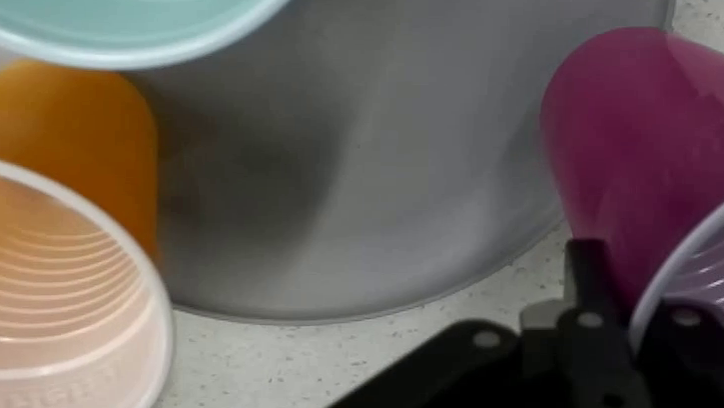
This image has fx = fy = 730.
**Give the depth of the point at (446, 336) relative to the camera.**
11.9 cm

**Of the point at (127, 288) and the point at (371, 121), which lies nearer to the camera?**
the point at (127, 288)

**Guess how far the point at (494, 193) is from the lens.**
30.4 cm

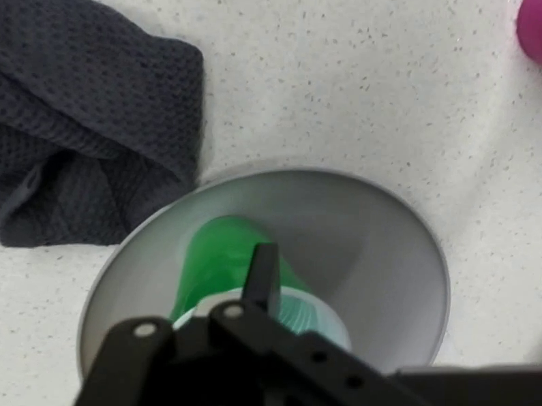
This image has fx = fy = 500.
**Give the depth of the point at (65, 105) relative to the camera.**
22.3 cm

**Of the point at (361, 34) and the point at (521, 358), which lies nearer to the camera?**
the point at (361, 34)

**Guess how far the point at (335, 87) is from the lens.**
30.5 cm

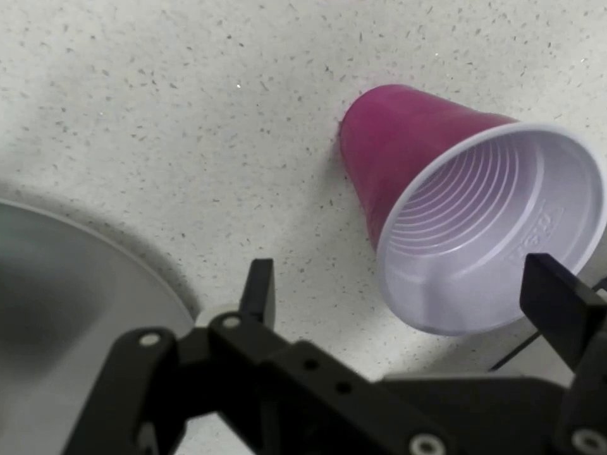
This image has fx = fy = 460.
**Give the depth of the point at (119, 111) relative to the camera.**
23.3 cm

**Of the point at (307, 165) and the point at (395, 192), which lies nearer to the camera?**
the point at (395, 192)

**Guess how far the point at (391, 191) is from the lens.**
15.8 cm

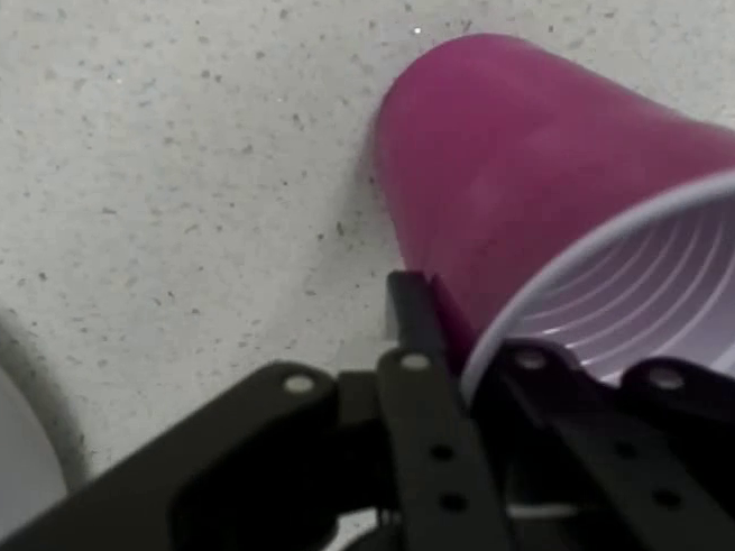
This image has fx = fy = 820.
**Give the depth of the point at (318, 208) relative to the camera.**
24.7 cm

**Of the point at (650, 77) and the point at (538, 242), which lies nearer to the camera?**
the point at (538, 242)

**Guess how far the point at (609, 484) is from the lens.**
9.5 cm

